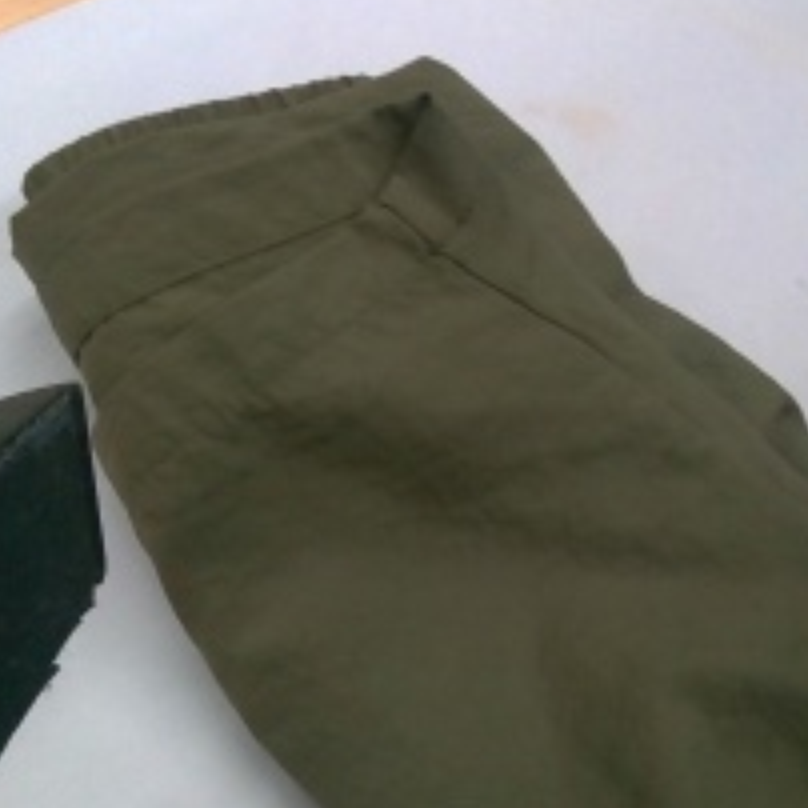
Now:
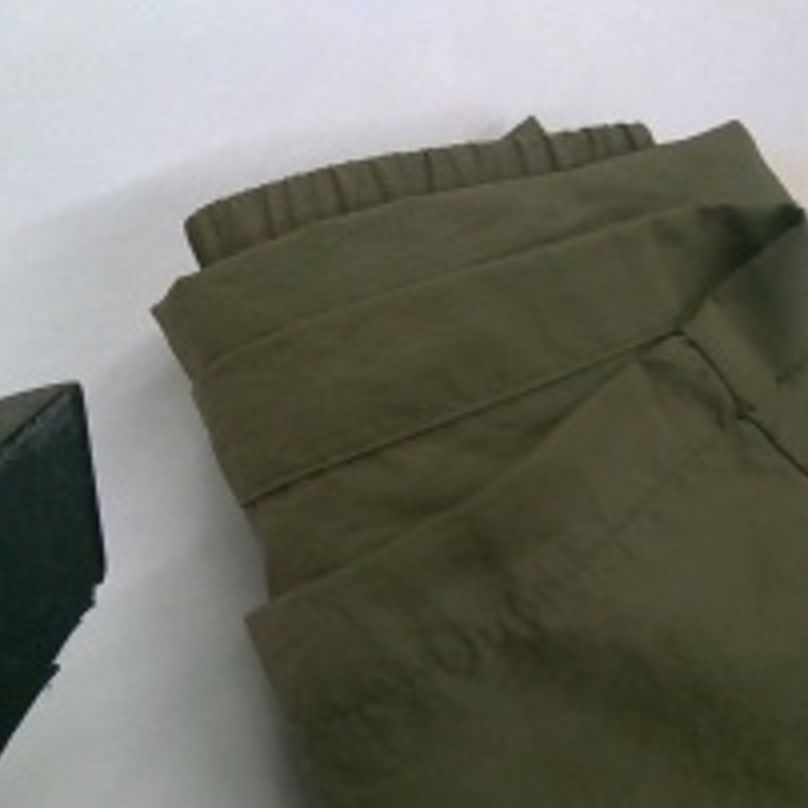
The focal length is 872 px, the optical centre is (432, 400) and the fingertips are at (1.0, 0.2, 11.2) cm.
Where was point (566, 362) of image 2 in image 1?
[286, 229]
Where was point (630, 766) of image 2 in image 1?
[369, 503]
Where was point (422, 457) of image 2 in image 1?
[178, 299]
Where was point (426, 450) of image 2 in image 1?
[181, 294]
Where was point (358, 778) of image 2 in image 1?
[157, 521]
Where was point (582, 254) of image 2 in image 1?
[288, 155]
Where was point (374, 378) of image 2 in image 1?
[135, 250]
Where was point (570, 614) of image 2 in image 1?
[294, 389]
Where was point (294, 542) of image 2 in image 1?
[97, 367]
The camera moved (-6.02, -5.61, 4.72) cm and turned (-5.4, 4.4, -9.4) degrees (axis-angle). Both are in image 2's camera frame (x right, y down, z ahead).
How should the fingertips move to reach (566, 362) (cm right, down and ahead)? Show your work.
Same point in image 1: (286, 229)
Lens distortion: small
With the camera's turn undone = (286, 229) rotated by (5.4, -4.4, 9.4) degrees = (250, 111)
Shift in x = 250 − 566 = -316 px
Pixels from centre = 250 − 432 = -182 px
Depth = (focal length × move right − pixels from centre × move ahead) / shift = (872 × (-6.02) − (-182) × 4.72) / (-316) = (-5249.44 − (-859.04)) / (-316) = -4390.4 / (-316) = 13.9 cm
Right of the camera = (x − centre x) × depth / focal length = (566 − 432) × 13.9 / 872 = 2.1 cm
Down from the camera = (y − centre y) × depth / focal length = (362 − 400) × 13.9 / 872 = -0.6 cm
Offset = (right, down, depth) − fingertips = (2.1, -0.6, 13.9) − (1.0, 0.2, 11.2) = (1.1, -0.8, 2.7) cm
Between the fingers? no
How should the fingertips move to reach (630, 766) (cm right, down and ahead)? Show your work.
Same point in image 1: (369, 503)
Lens distortion: small
With the camera's turn undone = (369, 503) rotated by (5.4, -4.4, 9.4) degrees = (293, 404)
Shift in y = 404 − 766 = -362 px
Pixels from centre = 404 − 400 = 4 px
Depth = (focal length × move down − pixels from centre × move ahead) / shift = (872 × (-5.61) − 4 × 4.72) / (-362) = (-4891.92 − 18.88) / (-362) = -4910.8 / (-362) = 13.6 cm
Right of the camera = (x − centre x) × depth / focal length = (630 − 432) × 13.6 / 872 = 3.1 cm
Down from the camera = (y − centre y) × depth / focal length = (766 − 400) × 13.6 / 872 = 5.7 cm
Offset = (right, down, depth) − fingertips = (3.1, 5.7, 13.6) − (1.0, 0.2, 11.2) = (2.1, 5.5, 2.4) cm
Between the fingers? no
